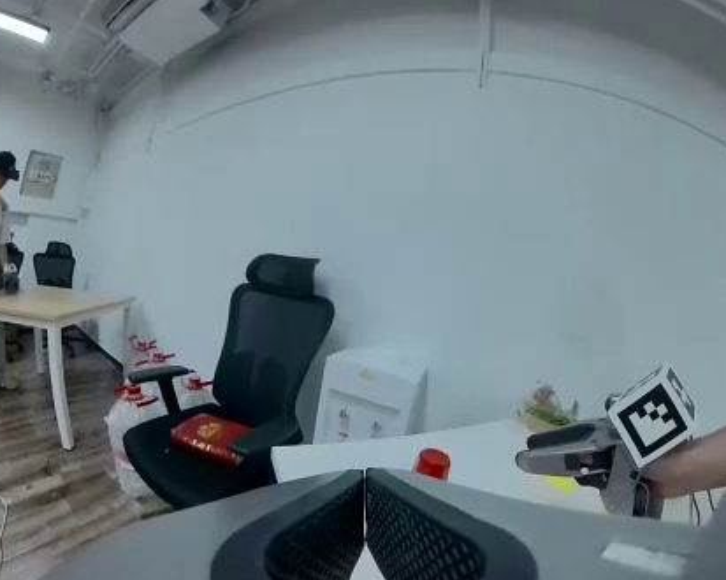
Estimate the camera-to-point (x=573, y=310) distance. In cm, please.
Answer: 82.2 cm
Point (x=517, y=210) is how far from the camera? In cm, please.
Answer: 92.8 cm
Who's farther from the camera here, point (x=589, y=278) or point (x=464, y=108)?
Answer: Point (x=464, y=108)
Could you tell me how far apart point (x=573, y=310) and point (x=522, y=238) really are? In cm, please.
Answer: 32.7 cm
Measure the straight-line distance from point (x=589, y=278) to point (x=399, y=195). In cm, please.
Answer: 80.5 cm
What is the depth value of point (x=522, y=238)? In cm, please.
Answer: 91.2 cm
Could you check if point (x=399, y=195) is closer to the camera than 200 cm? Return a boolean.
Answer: True
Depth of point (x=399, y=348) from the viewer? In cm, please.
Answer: 104.2 cm
